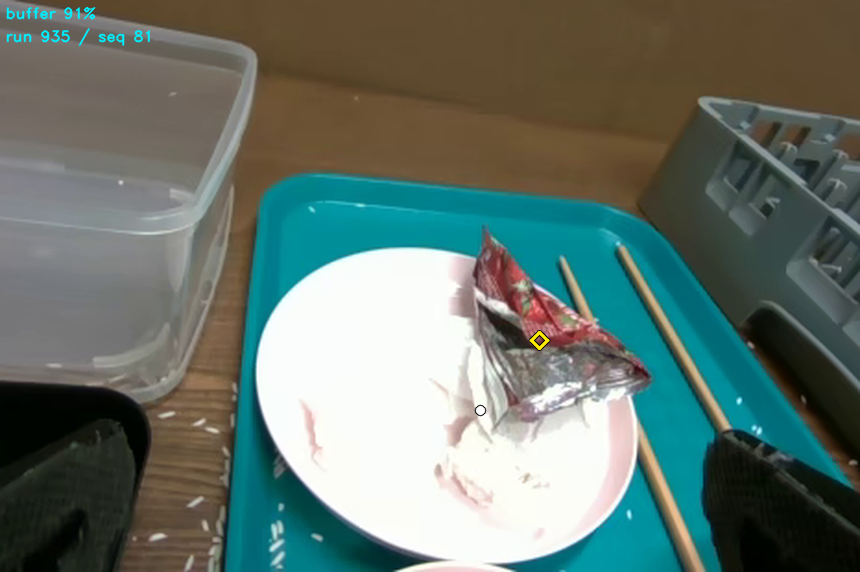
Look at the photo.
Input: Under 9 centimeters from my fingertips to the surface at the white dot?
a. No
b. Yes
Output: a. No
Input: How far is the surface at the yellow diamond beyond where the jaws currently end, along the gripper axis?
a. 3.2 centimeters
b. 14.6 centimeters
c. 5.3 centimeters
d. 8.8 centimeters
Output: b. 14.6 centimeters
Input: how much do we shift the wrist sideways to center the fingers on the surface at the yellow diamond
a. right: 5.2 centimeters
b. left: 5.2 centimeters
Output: a. right: 5.2 centimeters
